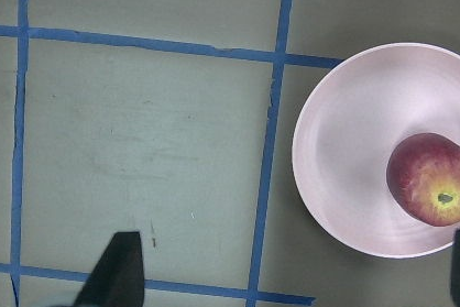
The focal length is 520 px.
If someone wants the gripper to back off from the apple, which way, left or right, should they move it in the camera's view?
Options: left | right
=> left
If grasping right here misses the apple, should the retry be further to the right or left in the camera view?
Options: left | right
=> right
